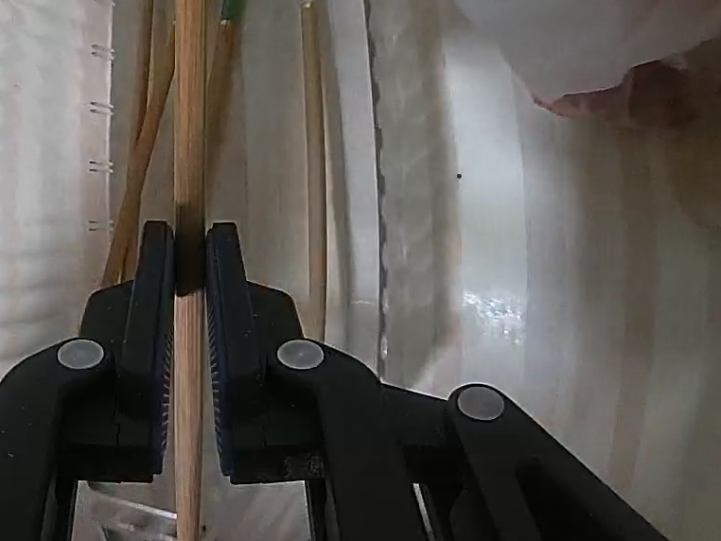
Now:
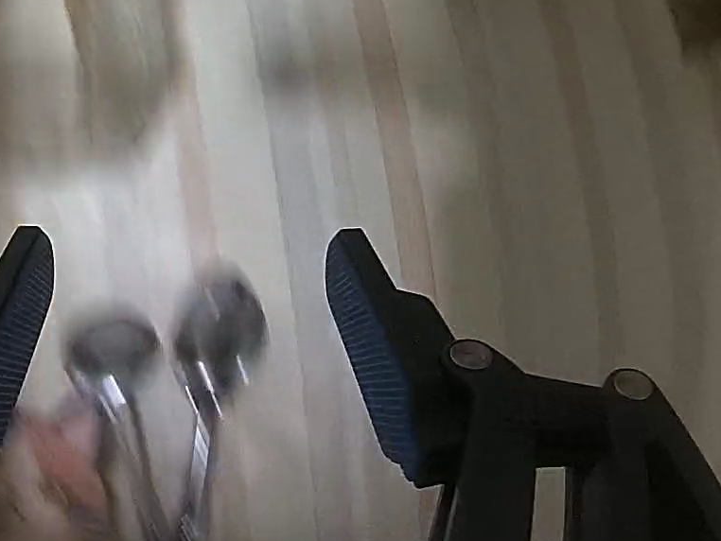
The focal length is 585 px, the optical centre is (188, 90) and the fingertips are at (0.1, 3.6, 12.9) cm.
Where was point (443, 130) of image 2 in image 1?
[674, 394]
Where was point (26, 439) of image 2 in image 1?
out of view
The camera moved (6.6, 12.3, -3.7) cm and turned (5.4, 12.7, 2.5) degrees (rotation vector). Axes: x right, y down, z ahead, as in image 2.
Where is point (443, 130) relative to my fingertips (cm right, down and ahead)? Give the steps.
Same point in image 1: (674, 394)
Lens distortion: too large to triangulate
Depth ≈ 21.7 cm
Right of the camera ≈ 10.1 cm
Down from the camera ≈ 1.6 cm
From the fingertips = (right, down, depth) − fingertips = (10.1, 1.6, 21.7) − (0.1, 3.6, 12.9) = (10.0, -2.0, 8.8) cm
Between the fingers? no
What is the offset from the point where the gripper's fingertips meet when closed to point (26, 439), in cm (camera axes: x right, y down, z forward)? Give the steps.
Same point in image 1: out of view, so can't triangulate
Depth ≈ 23.3 cm
Right of the camera ≈ -7.6 cm
Down from the camera ≈ 16.5 cm
From the fingertips = (right, down, depth) − fingertips = (-7.6, 16.5, 23.3) − (0.1, 3.6, 12.9) = (-7.7, 12.9, 10.4) cm
Between the fingers? no
